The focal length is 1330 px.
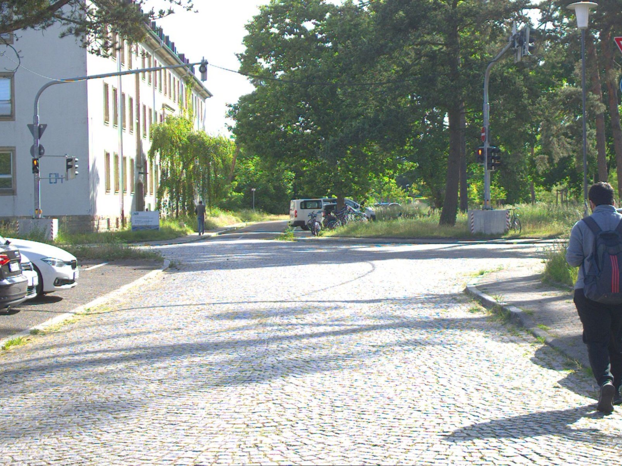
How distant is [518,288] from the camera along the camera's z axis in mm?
21837

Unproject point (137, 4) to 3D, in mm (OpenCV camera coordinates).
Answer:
(-3903, -5118, 30029)

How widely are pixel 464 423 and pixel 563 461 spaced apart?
1.47 meters

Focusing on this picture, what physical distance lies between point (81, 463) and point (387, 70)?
49.5 meters

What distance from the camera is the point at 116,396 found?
10569 mm

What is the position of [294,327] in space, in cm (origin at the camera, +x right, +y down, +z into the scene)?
(-20, 114, 1618)

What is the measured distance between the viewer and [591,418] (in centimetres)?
960

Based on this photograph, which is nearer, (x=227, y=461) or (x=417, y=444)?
(x=227, y=461)

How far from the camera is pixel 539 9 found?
1991 inches

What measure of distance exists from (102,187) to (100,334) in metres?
47.1

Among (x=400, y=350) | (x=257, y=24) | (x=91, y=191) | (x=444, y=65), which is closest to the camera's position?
(x=400, y=350)

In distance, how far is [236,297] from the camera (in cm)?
2124

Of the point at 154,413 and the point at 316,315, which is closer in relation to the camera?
the point at 154,413

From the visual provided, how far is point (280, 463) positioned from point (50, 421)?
2.34 meters

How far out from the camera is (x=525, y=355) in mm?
13479

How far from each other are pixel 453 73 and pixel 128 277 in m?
30.9

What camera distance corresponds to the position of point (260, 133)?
2787 inches

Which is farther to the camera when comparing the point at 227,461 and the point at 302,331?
the point at 302,331

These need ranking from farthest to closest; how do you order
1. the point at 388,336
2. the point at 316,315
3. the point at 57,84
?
the point at 57,84
the point at 316,315
the point at 388,336

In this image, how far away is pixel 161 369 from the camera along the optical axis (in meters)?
12.3

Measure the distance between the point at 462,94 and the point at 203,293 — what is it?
33.2m

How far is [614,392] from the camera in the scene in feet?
31.6

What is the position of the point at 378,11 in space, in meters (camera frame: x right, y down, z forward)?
(2.92, -9.57, 57.85)
